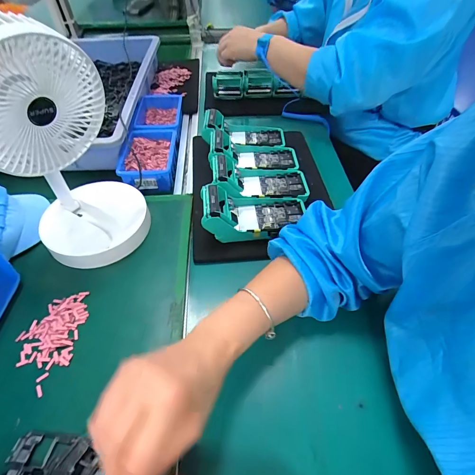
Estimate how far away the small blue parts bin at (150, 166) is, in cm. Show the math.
Edges: (146, 129), (146, 194)
Real size ≈ 13.0 cm
Size in the image = 194 − 129 = 65 px
Focal length ≈ 300 px
Depth = focal length × real size / size in the image = 300 × 13.0 / 65 = 60.0 cm
